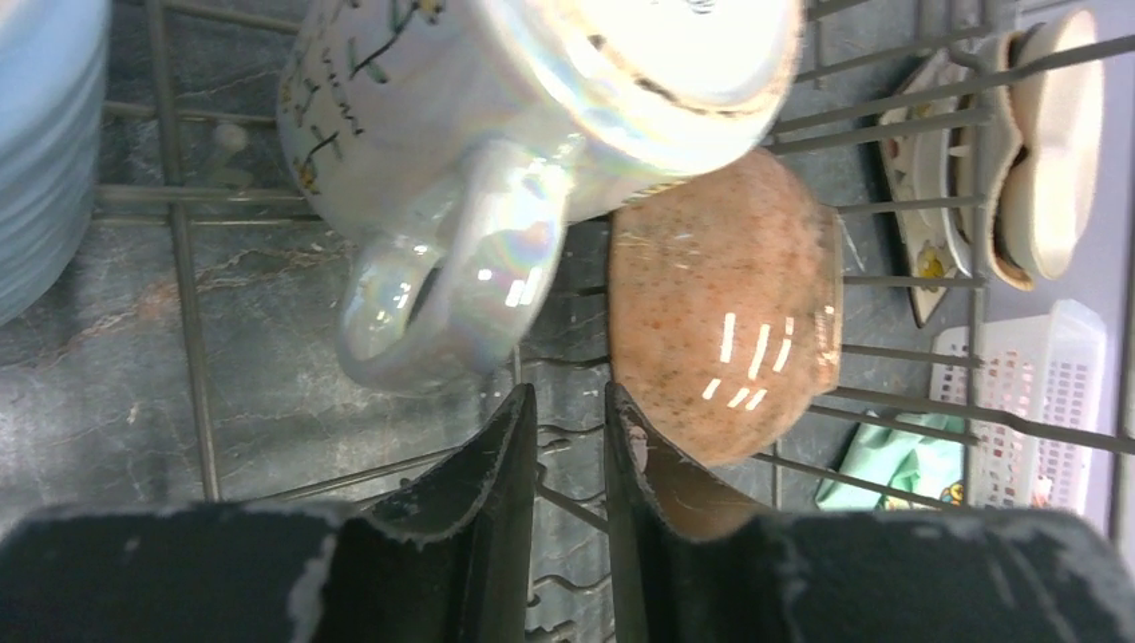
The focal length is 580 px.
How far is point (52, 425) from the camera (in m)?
0.171
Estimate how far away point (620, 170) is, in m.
0.104
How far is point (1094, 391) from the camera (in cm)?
66.0
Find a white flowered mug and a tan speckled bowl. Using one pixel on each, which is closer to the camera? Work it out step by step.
White flowered mug: at (486, 117), depth ~ 10.0 cm
Tan speckled bowl: at (727, 257), depth ~ 16.2 cm
Comparison: 10.0 < 16.2
Closer: white flowered mug
